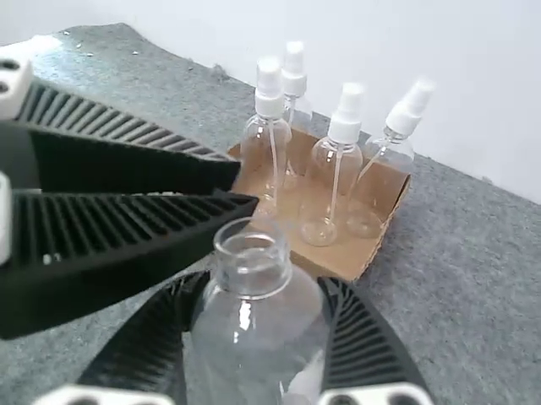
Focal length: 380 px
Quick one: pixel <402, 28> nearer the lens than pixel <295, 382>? no
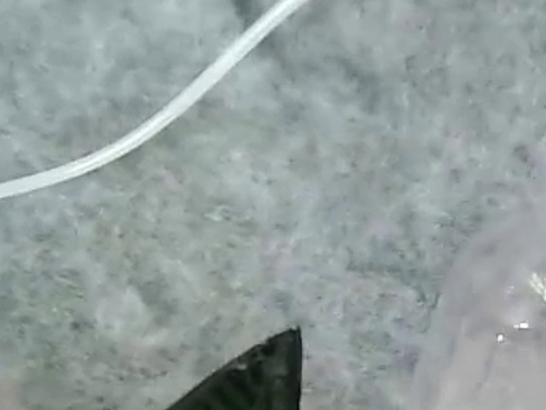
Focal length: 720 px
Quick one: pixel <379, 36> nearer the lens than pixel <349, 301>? yes
